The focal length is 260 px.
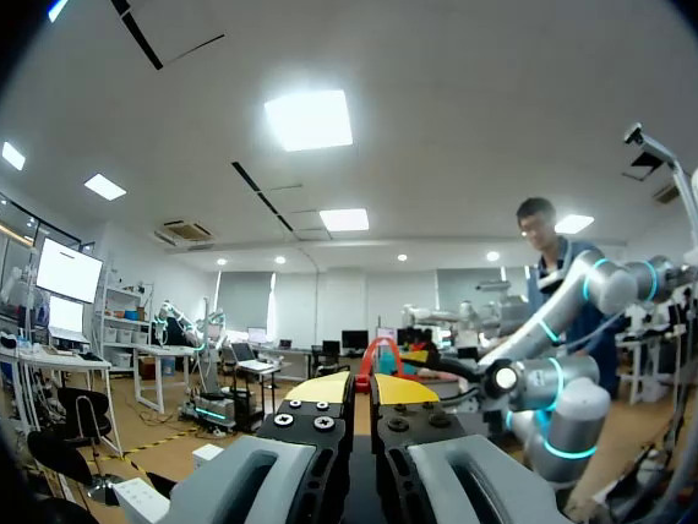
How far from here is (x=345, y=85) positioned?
1.463 metres

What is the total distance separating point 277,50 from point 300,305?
4.564 metres

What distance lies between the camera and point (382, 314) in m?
4.932

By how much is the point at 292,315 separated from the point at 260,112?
13.541 feet

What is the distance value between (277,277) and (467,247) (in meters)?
3.773

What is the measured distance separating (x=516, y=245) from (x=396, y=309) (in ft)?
8.542

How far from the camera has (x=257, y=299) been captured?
5.262m

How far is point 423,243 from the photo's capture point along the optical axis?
407.4 cm

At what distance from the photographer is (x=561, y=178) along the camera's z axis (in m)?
2.123

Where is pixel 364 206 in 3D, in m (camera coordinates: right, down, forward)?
(0.186, -0.692, 3.172)

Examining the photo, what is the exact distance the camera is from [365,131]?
75.65 inches

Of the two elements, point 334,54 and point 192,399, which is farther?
point 192,399

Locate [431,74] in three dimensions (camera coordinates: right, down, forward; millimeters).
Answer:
(516, -1236, 1305)

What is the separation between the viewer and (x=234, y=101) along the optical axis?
4.955ft

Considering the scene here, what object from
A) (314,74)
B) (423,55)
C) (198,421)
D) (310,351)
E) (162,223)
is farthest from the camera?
(310,351)

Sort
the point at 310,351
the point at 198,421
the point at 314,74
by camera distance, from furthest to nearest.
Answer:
1. the point at 310,351
2. the point at 198,421
3. the point at 314,74

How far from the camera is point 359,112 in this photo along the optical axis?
67.37 inches

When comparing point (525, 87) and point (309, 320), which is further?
point (309, 320)

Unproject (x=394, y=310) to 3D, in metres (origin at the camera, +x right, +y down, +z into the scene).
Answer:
(0.887, 0.943, 4.931)

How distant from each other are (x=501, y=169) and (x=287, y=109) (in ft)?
6.930

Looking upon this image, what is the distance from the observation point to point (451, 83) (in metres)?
1.359

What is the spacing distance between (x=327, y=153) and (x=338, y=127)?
420 mm

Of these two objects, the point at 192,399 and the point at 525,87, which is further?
the point at 192,399
